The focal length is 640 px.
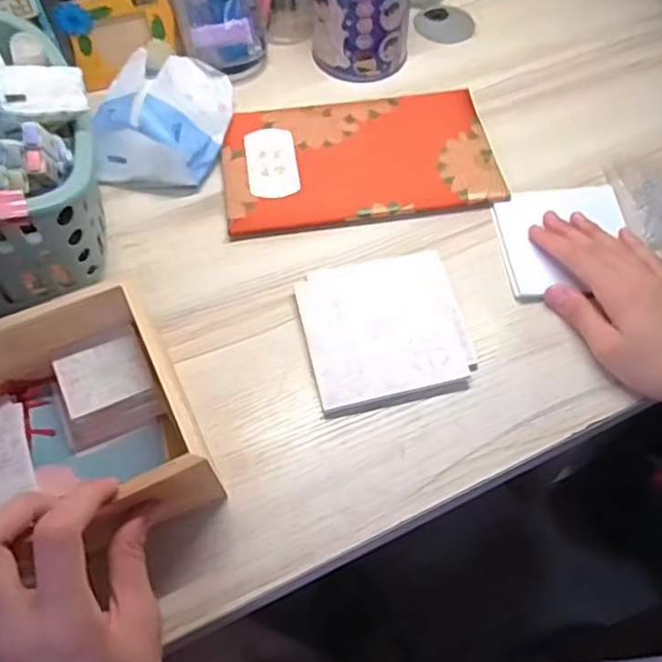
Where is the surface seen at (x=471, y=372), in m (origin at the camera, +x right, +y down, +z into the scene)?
(0.095, 0.027, 0.424)

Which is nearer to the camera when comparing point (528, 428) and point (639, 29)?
point (528, 428)

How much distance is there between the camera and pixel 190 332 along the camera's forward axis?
1.479ft

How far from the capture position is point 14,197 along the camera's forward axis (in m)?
0.365

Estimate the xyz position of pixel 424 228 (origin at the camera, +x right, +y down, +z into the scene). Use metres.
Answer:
(0.074, -0.079, 0.492)

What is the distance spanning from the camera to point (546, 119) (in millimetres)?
548

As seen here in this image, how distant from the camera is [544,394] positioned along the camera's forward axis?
418 mm

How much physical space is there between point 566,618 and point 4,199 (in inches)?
41.02

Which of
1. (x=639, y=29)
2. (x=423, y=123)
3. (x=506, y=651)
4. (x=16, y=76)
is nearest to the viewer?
(x=16, y=76)

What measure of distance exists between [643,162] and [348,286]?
0.920ft

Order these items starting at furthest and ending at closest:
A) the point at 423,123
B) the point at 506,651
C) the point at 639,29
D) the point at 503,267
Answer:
the point at 506,651
the point at 639,29
the point at 423,123
the point at 503,267

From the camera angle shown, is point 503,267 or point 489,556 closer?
point 503,267

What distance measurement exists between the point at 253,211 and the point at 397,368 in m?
0.171

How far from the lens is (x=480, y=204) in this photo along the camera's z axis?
49.8cm

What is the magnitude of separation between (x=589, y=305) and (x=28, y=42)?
413 millimetres

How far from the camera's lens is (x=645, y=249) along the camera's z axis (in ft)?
1.505

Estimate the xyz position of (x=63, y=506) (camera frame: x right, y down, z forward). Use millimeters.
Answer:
(-118, 78, 298)

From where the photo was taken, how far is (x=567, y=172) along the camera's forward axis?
522 millimetres

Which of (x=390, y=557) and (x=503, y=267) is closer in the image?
(x=503, y=267)

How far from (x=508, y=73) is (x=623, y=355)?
34.3cm

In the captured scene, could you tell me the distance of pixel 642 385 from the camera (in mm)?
395

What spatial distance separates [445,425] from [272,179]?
23.8 centimetres

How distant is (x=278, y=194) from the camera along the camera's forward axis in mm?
505
